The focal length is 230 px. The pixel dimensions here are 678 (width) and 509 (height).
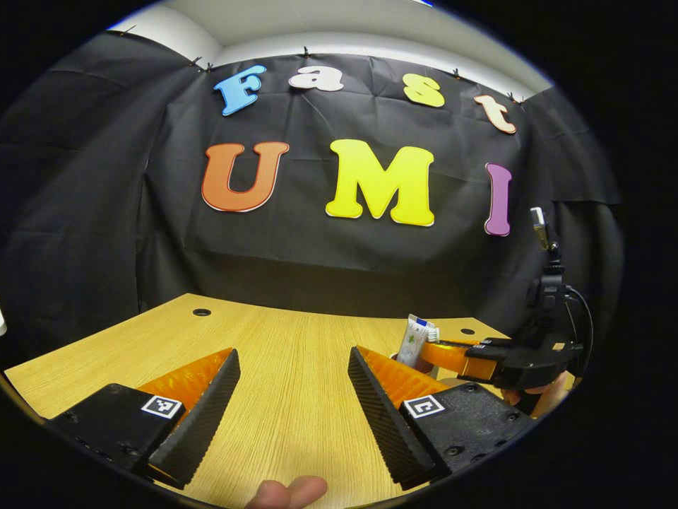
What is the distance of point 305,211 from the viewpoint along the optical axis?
0.663 m

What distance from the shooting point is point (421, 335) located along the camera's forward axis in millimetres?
265

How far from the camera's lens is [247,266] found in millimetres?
649

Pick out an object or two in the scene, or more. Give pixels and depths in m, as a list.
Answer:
- white toothpaste tube [413,338]: 0.278 m

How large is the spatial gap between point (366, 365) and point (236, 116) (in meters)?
0.920

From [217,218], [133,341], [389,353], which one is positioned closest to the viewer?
[133,341]

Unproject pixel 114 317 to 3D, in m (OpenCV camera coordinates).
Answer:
(-0.675, 0.220, 0.404)

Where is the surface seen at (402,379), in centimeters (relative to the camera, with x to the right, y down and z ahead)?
(3.8, 7.5, 10.3)

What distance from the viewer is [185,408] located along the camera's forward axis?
5.5cm

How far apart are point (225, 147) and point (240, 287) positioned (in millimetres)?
551

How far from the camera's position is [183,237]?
60.4 cm

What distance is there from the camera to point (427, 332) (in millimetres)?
261

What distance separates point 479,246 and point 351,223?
47.2 cm

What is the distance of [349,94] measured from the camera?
2.151ft

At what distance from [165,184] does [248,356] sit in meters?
0.655

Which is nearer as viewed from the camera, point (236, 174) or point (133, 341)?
point (133, 341)

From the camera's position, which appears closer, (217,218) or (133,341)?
(133,341)

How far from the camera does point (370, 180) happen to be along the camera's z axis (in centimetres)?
66.9
